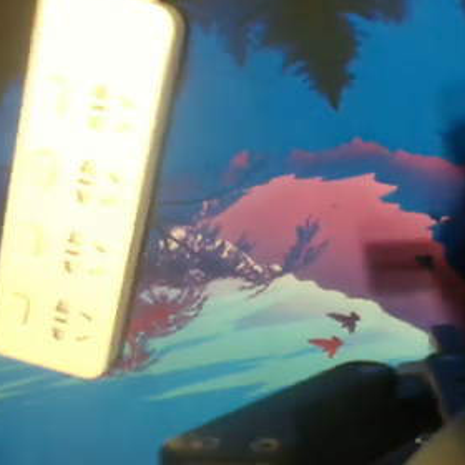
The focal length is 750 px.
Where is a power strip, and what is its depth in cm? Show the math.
Pixel: (105, 55)
Endpoints: (14, 160), (151, 184)
Size in pixels = sqrt((151 - 14)**2 + (184 - 160)**2) = 139 px
True size ~ 7.5 cm
Depth = focal length * true size / size in pixels = 750 * 7.5 / 139 = 40.5 cm
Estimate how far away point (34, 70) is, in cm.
39.9
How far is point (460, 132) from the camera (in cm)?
41.5
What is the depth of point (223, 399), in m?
0.465
